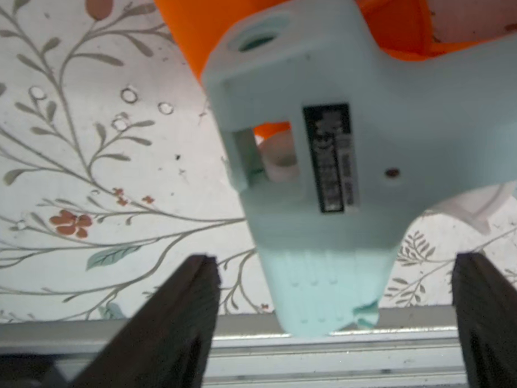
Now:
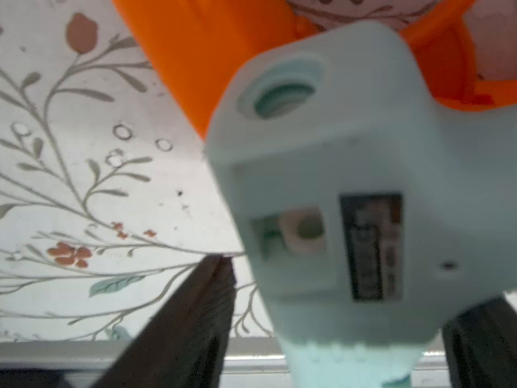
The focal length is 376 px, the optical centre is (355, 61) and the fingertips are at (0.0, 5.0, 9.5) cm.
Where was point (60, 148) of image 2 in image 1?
[71, 112]
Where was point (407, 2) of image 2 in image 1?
out of view
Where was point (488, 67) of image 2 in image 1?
[446, 33]
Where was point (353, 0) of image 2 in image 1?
out of view
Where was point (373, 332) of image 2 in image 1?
[339, 240]
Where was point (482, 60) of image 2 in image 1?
[440, 26]
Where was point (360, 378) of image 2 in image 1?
[334, 308]
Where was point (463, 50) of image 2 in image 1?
[421, 16]
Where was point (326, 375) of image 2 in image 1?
[306, 305]
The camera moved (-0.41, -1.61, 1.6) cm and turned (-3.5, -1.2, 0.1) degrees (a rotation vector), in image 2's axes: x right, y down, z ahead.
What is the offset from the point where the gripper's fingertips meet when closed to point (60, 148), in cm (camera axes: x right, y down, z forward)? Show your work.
In image 1: (71, 112)
Lens distortion: small
With the camera's turn undone = (71, 112) rotated by (3.5, 1.2, -0.1) degrees = (85, 89)
Parallax in y = 89 − 148 = -59 px
Pixels from centre = 89 − 61 = 28 px
Depth = (focal length × move down − pixels from centre × move ahead) / parallax = (376 × (-1.61) − 28 × 1.6) / (-59) = (-605.36 − 44.8) / (-59) = -650.16 / (-59) = 11.0 cm
Right of the camera = (x − centre x) × depth / focal length = (60 − 355) × 11.0 / 376 = -8.6 cm
Down from the camera = (y − centre y) × depth / focal length = (148 − 61) × 11.0 / 376 = 2.5 cm
Offset = (right, down, depth) − fingertips = (-8.6, 2.5, 11.0) − (0.0, 5.0, 9.5) = (-8.6, -2.5, 1.5) cm
Is that point where the fingertips would close? no
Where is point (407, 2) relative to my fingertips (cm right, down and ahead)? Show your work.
In image 1: out of view, so can't triangulate
Depth ≈ 8.7 cm
Right of the camera = (x − centre x) × depth / focal length = (407 − 355) × 8.7 / 376 = 1.2 cm
Down from the camera = (y − centre y) × depth / focal length = (2 − 61) × 8.7 / 376 = -1.4 cm
Offset = (right, down, depth) − fingertips = (1.2, -1.4, 8.7) − (0.0, 5.0, 9.5) = (1.2, -6.4, -0.8) cm
Is that point where the fingertips would close? no
